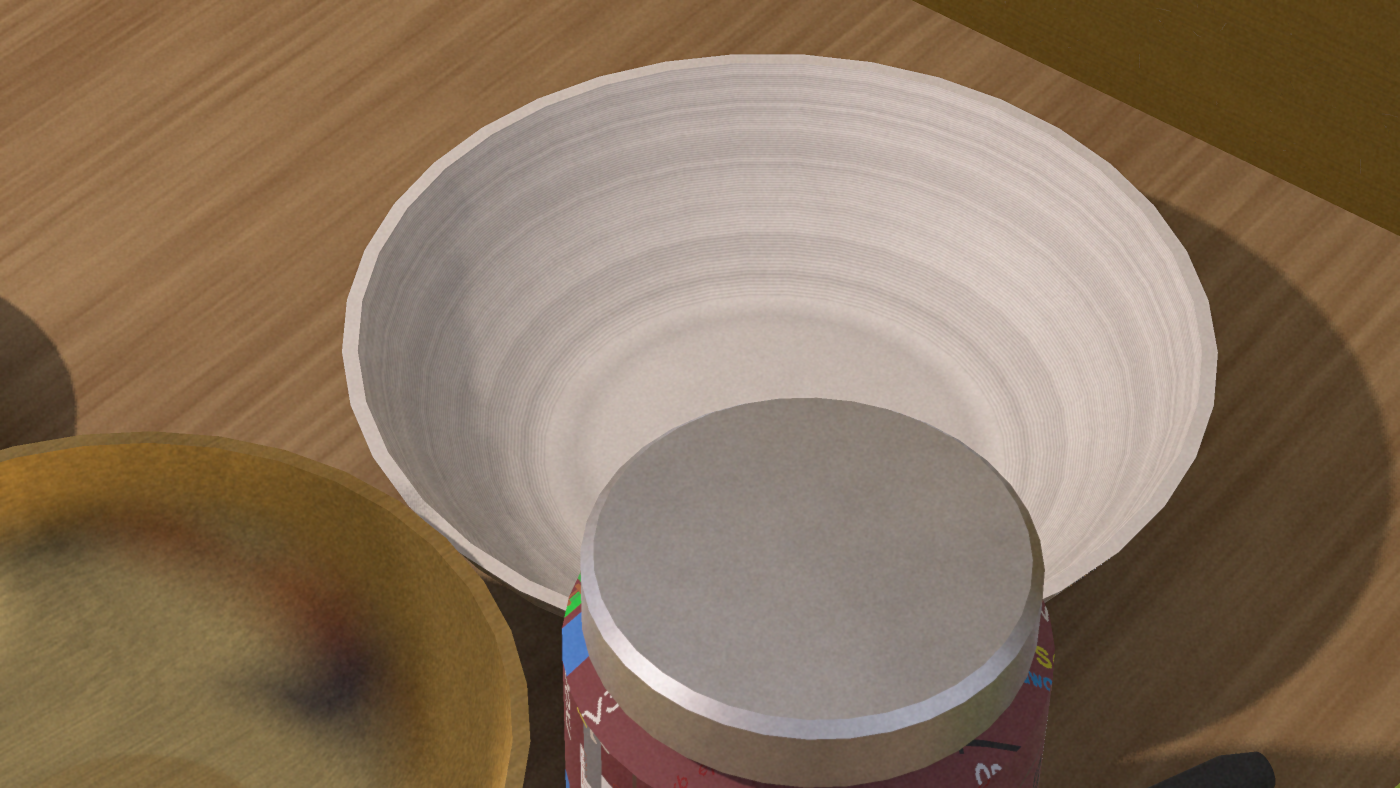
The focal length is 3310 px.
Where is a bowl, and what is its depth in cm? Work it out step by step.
Pixel: (770, 285)
Endpoints: (343, 345), (1211, 318)
Size in the image = √((1211 − 343)² + (345 − 318)²) = 868 px
Actual size ≈ 16.8 cm
Distance = focal length × actual size / size in the image = 3310 × 16.8 / 868 = 64.1 cm
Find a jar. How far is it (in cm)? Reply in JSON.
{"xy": [807, 610], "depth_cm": 49.5}
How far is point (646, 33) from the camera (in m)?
0.77
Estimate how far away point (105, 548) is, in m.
0.61
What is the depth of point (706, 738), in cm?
48.5
